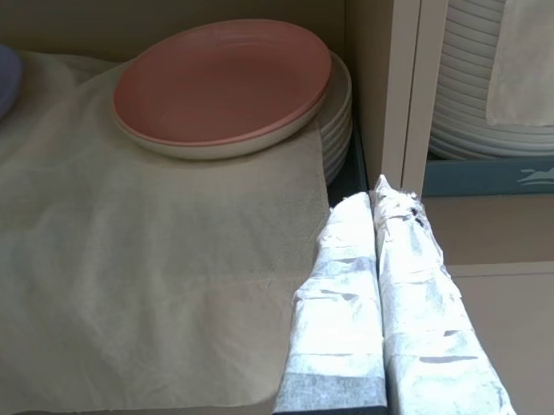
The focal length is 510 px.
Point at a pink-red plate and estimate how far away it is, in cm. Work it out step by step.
Position in the image: (220, 90)
Endpoints: (115, 111), (330, 68)
Size in pixels = √((330 - 115)² + (111 - 68)²) = 219 px
Real size ≈ 18.0 cm
Distance from the camera = focal length · real size / size in pixels = 510 · 18.0 / 219 = 41.9 cm
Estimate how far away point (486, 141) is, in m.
0.438
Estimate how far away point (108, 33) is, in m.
0.593
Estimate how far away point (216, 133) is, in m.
0.403
